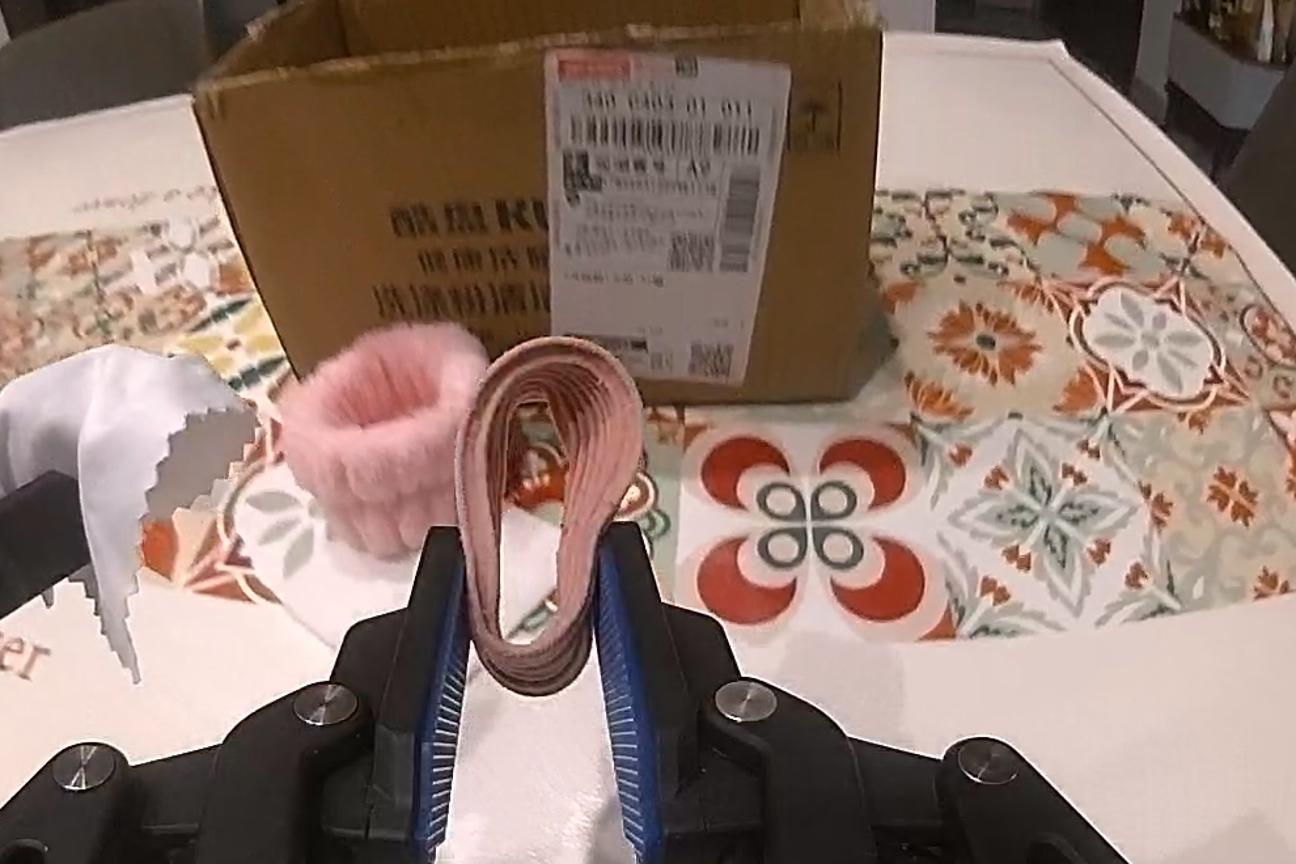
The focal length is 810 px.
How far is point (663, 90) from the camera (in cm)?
22.9
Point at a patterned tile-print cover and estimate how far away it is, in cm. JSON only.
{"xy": [1102, 430], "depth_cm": 26.0}
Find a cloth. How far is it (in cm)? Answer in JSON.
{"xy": [149, 430], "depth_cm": 11.3}
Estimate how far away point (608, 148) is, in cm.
24.4
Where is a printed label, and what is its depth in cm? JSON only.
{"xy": [659, 145], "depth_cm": 24.1}
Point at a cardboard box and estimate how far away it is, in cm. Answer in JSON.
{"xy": [375, 128], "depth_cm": 25.1}
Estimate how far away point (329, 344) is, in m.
0.316
